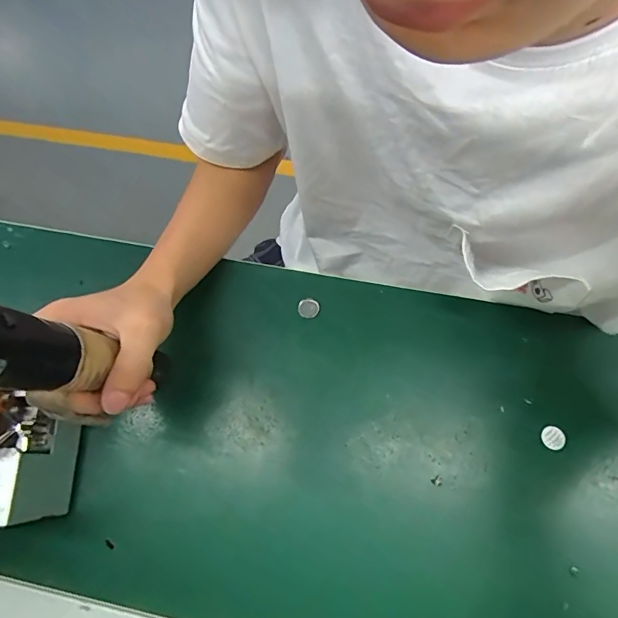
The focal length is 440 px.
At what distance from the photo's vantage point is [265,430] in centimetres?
37.6

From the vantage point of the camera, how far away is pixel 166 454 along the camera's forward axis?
367 millimetres

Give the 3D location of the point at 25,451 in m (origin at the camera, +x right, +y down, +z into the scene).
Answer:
(-0.193, 0.097, 0.298)

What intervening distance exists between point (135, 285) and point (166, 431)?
129 mm

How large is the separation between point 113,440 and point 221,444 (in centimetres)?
9.1

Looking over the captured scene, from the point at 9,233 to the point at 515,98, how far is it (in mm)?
467

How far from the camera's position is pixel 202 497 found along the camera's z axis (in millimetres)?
358

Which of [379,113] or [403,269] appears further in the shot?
[403,269]

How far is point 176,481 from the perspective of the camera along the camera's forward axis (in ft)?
1.19

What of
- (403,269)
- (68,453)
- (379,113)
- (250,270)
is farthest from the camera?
(403,269)

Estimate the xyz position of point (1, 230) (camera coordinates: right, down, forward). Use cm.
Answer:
(-31.1, -8.0, 44.2)

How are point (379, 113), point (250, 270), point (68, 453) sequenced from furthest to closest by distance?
point (250, 270) → point (68, 453) → point (379, 113)

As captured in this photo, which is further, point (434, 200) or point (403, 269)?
point (403, 269)

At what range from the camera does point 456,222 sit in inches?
12.67

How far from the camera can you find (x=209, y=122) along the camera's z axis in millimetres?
384

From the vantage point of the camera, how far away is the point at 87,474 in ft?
1.18

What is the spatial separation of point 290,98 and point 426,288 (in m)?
0.25

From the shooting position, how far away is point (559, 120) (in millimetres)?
213

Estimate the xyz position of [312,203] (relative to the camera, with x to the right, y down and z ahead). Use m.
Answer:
(0.003, -0.106, 0.437)

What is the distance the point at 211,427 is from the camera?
37.3 cm

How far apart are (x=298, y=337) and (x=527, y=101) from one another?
252mm

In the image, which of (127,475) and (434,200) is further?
(127,475)

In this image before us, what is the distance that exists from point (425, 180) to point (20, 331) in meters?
0.27
